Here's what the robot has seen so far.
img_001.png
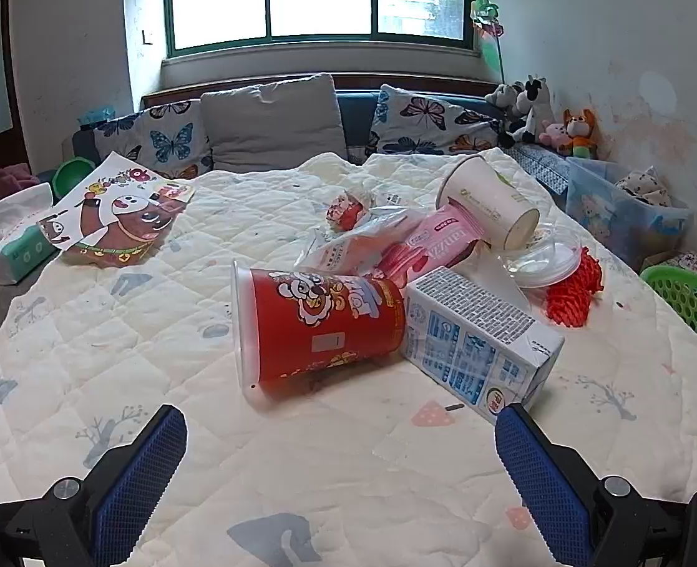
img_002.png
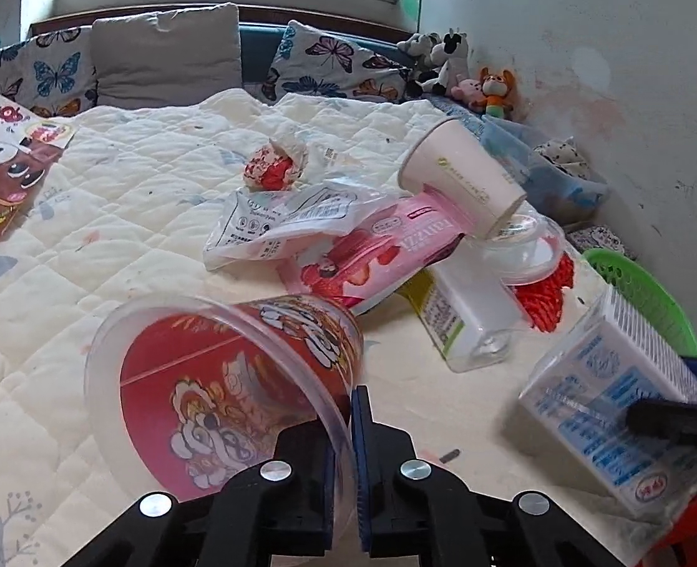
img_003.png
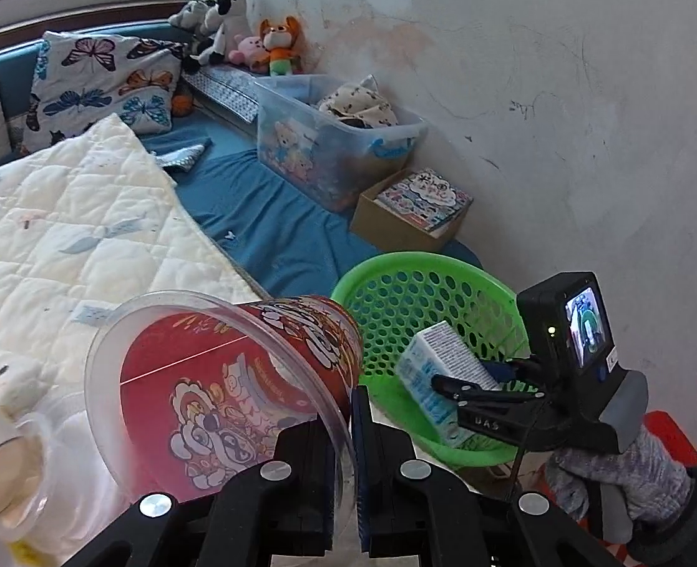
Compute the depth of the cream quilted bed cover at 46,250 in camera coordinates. Approximately 11.1in
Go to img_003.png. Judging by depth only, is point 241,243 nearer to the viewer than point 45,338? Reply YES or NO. NO
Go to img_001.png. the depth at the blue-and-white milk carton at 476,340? Approximately 8.8in
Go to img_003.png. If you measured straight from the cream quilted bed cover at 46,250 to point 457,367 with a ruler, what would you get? Approximately 15.9in
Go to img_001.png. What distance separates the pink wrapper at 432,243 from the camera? Approximately 12.4in
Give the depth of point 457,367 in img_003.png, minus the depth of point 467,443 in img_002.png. 5.2in
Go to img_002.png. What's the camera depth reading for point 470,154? Approximately 10.3in
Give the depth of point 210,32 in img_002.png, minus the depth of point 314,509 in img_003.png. 44.0in
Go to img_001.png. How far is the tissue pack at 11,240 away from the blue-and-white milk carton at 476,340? Approximately 23.1in
